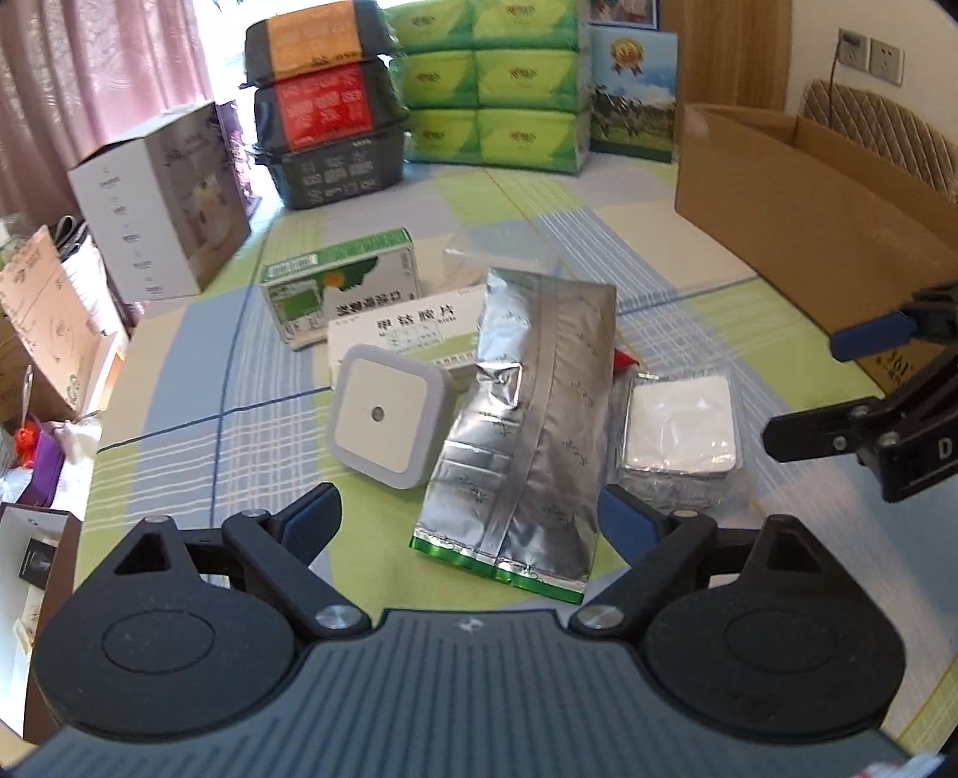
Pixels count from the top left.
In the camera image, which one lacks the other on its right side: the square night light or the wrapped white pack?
the wrapped white pack
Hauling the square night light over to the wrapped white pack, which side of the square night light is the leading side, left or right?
right
